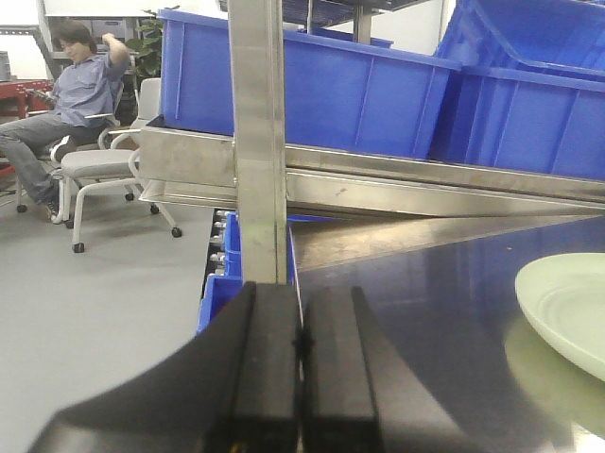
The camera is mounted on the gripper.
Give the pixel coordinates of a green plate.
(566, 312)
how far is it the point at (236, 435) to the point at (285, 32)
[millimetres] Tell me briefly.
I'd say 669 millimeters.
